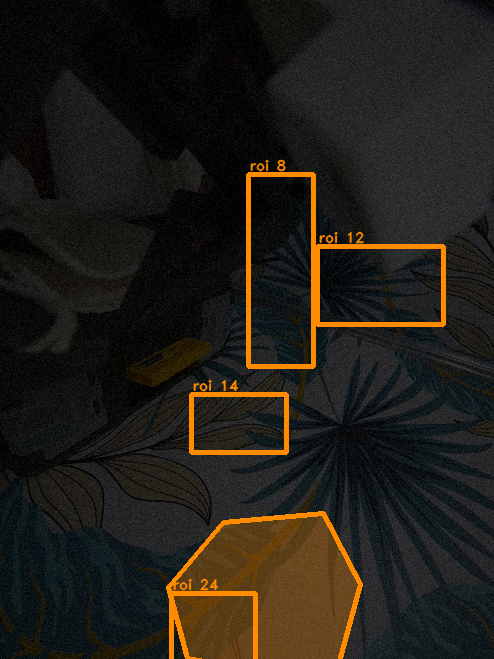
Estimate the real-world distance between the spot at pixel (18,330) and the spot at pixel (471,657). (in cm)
60.0 centimeters

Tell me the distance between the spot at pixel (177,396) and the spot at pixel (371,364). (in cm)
46.0 centimeters

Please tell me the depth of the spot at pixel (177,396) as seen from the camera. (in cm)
63.1 centimeters

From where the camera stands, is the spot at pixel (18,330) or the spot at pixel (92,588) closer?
The spot at pixel (18,330)

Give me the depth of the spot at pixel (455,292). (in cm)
62.0 centimeters

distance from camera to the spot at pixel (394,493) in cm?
48.0 centimeters

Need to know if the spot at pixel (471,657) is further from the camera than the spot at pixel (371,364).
No

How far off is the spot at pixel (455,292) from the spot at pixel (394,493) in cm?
44.4 centimeters

